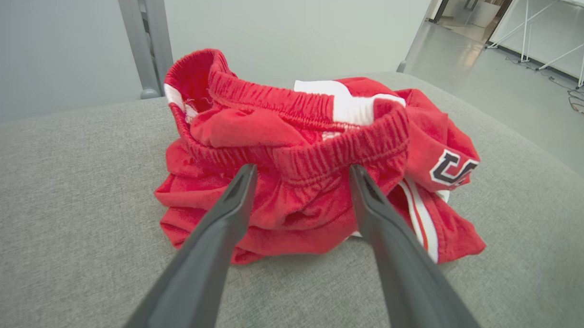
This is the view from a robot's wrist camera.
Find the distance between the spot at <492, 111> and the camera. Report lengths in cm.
Roughly 156.8 cm.

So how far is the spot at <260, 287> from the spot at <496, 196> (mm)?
Roughly 279 mm.

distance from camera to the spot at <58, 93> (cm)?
Roughly 45.5 cm.

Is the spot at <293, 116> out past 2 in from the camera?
Yes.

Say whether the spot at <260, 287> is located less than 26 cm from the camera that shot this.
Yes.

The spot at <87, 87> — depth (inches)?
Roughly 18.8 in.

